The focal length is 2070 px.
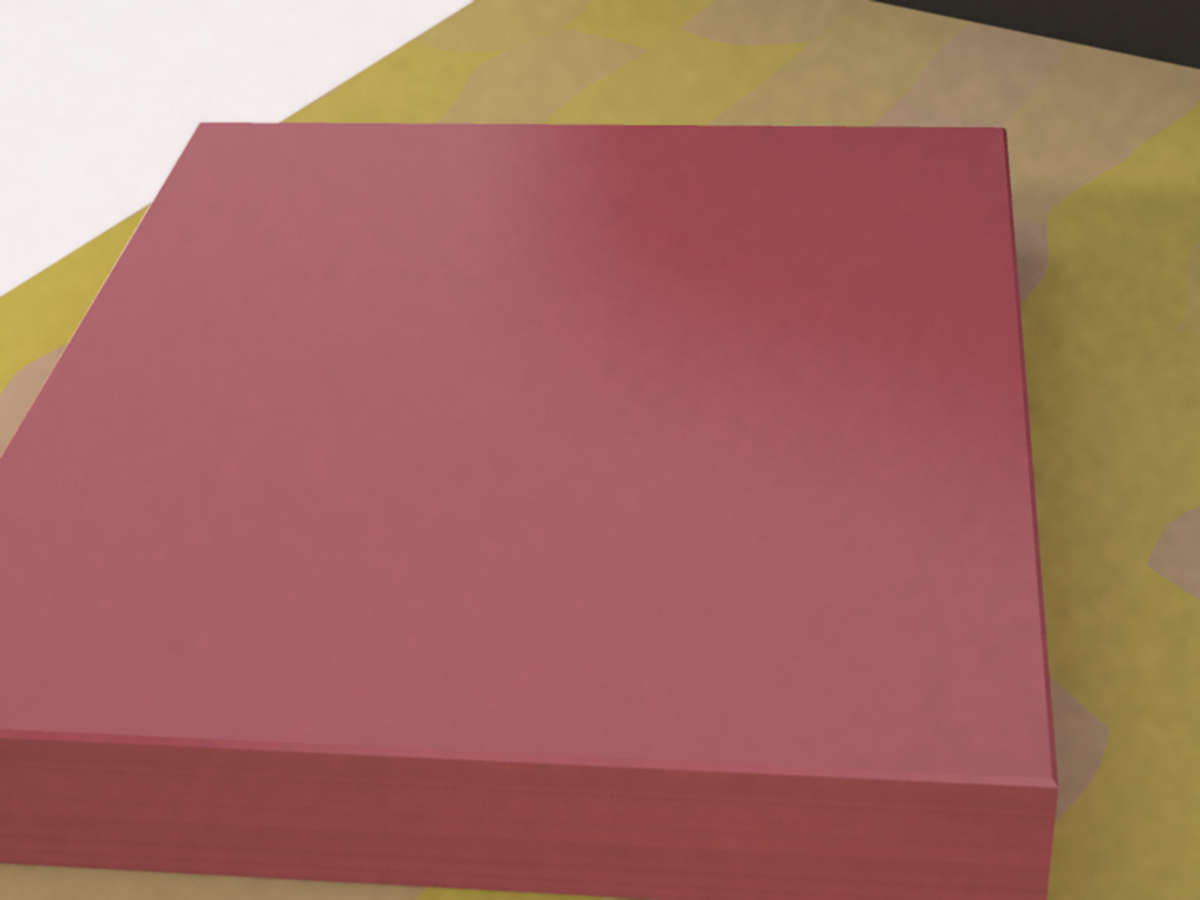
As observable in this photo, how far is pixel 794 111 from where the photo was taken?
0.46 m

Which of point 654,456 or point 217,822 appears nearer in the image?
point 217,822

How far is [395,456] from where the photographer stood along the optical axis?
317 mm

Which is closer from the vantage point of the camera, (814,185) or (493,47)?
(814,185)

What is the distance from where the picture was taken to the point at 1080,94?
45.8cm

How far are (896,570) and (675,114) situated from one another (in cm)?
19.7

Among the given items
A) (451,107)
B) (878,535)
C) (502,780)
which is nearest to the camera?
(502,780)

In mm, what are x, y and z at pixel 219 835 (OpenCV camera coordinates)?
(-51, 52, 278)

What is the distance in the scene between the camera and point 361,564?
29.6 cm

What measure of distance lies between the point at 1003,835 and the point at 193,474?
13.3 cm

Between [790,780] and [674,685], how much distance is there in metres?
0.02

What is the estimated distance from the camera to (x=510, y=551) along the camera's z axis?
29.6 cm

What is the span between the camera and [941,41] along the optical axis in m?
0.48

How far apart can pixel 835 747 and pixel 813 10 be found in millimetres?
281

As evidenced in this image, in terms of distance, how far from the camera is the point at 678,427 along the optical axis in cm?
31.9

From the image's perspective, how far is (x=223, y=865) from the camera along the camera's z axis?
282 mm

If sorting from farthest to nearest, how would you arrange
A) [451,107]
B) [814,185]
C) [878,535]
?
[451,107], [814,185], [878,535]

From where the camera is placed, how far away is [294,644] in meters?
0.28

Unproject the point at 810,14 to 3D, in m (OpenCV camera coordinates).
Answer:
(0.051, -0.105, 0.499)

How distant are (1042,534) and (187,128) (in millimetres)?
2216

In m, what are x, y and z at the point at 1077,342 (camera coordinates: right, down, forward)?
(0.087, -0.020, 0.378)

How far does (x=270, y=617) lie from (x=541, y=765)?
0.05m
